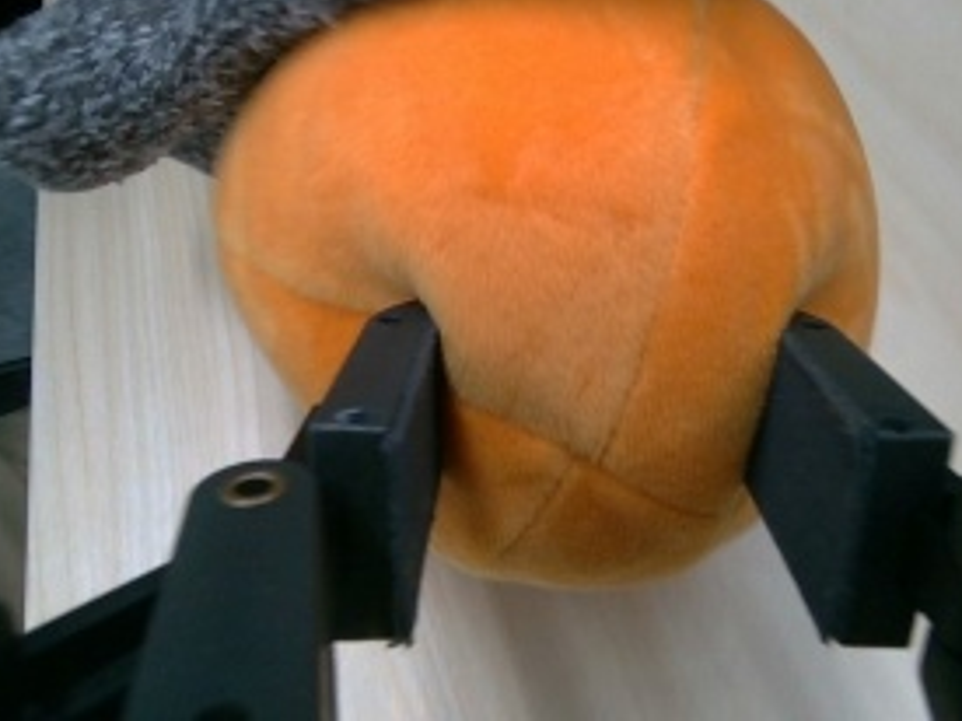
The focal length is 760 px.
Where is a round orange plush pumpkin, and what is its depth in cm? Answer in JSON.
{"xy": [550, 152], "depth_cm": 8.2}
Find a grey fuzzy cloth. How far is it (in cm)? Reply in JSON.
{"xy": [106, 85], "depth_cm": 12.2}
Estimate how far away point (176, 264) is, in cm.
24.0
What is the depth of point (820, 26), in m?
0.34
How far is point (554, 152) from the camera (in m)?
0.08
